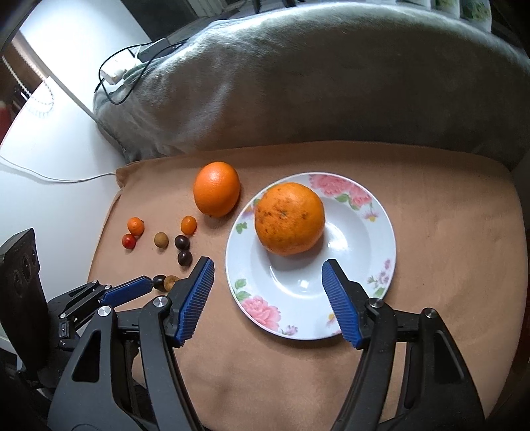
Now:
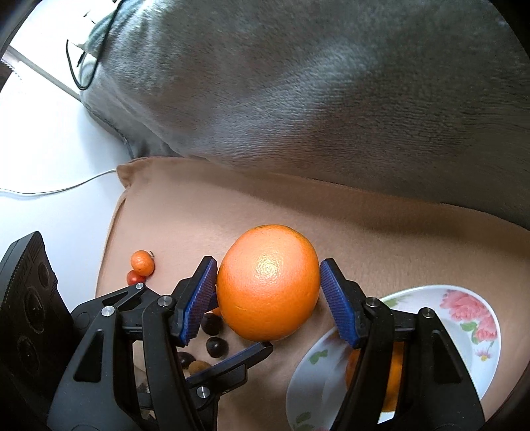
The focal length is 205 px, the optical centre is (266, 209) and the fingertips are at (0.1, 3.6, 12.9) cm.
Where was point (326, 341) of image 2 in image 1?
[244, 215]
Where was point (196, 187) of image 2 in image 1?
[176, 171]
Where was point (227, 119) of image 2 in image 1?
[194, 118]
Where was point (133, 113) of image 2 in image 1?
[140, 124]
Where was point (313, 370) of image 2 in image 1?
[240, 238]
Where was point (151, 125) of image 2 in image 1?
[151, 130]
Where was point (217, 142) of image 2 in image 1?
[188, 133]
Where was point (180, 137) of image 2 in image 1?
[169, 134]
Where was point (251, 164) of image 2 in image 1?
[206, 142]
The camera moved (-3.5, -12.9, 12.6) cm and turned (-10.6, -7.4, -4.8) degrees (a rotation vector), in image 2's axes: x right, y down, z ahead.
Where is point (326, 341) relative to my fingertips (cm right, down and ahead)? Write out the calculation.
In image 1: (244, 215)
Lens distortion: too large to triangulate
Depth ≈ 11.5 cm
Right of the camera ≈ 4.1 cm
Down from the camera ≈ 9.1 cm
From the fingertips = (right, down, depth) - fingertips = (4.1, 9.1, 11.5) - (0.1, 3.6, 12.9) = (4.0, 5.5, -1.4) cm
Is that point where the fingertips would close? no
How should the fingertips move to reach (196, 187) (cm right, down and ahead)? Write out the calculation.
In image 1: (176, 171)
Lens distortion: small
Corrected for the turn = (176, 171) rotated by (10.6, 7.4, 4.8) degrees = (207, 126)
Disparity in y = 126 - 187 = -61 px
Pixels from centre = 126 - 209 = -83 px
Depth = (focal length · move down - pixels from centre · move ahead) / disparity = (205 · (-12.9) - (-83) · 12.6) / (-61) = (-2644.5 - (-1045.8)) / (-61) = -1598.7 / (-61) = 26.2 cm
Right of the camera ≈ -9.3 cm
Down from the camera ≈ -3.0 cm
From the fingertips = (right, down, depth) - fingertips = (-9.3, -3.0, 26.2) - (0.1, 3.6, 12.9) = (-9.4, -6.6, 13.3) cm
Is that point where the fingertips would close? no
